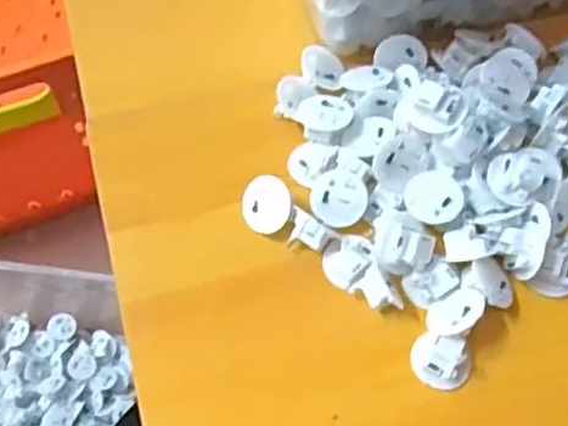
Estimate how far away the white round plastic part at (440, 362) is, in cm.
38.9
